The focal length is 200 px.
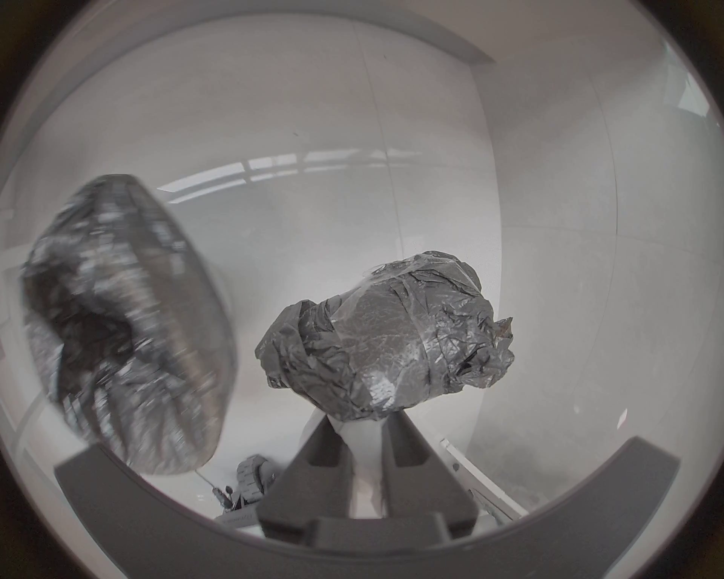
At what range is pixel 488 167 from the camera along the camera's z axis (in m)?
0.522

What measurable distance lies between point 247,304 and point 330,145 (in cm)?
33.8

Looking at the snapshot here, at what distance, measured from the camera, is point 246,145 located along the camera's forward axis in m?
0.256

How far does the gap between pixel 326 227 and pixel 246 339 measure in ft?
0.874

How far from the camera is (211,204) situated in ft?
0.852

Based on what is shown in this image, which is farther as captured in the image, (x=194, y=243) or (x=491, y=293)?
(x=491, y=293)

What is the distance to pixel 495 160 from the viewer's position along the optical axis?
1.726ft

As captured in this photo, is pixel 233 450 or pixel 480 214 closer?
pixel 233 450

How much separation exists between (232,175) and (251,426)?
0.547m

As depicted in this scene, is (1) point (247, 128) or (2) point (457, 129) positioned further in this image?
(2) point (457, 129)

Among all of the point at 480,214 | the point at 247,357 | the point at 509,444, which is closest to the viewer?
the point at 247,357

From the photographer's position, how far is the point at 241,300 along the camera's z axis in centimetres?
32.0

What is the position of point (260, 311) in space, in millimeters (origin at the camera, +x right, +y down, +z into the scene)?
(-187, 40, 340)

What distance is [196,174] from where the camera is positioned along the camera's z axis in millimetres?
233

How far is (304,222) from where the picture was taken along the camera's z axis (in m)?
0.337

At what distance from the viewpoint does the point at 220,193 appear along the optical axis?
26.2 centimetres

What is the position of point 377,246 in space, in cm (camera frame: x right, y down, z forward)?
(3.6, -9.3, 41.3)

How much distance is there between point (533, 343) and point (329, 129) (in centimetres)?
92.9

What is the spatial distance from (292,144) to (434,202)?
35.2 cm

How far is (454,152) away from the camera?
44.8 cm

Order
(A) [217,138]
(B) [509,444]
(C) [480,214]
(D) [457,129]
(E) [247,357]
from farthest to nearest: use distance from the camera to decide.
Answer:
(B) [509,444]
(C) [480,214]
(D) [457,129]
(E) [247,357]
(A) [217,138]

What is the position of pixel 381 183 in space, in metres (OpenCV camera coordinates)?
(0.044, -0.226, 0.382)

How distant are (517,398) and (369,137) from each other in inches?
43.62
